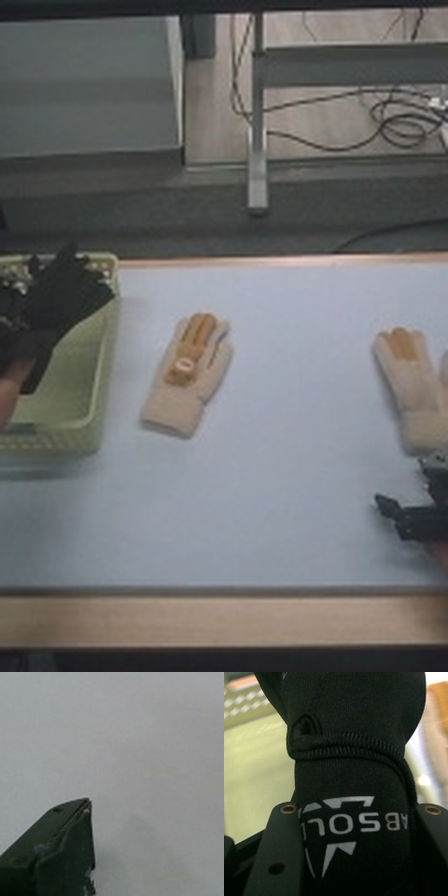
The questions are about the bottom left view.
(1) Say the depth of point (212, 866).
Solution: About 100 mm
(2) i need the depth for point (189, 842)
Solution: About 105 mm
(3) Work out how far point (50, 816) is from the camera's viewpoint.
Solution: About 84 mm
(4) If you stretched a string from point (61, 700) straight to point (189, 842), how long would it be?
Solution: About 85 mm
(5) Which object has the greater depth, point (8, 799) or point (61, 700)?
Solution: Point (61, 700)
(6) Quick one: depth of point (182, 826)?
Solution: About 109 mm
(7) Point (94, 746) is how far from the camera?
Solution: About 135 mm
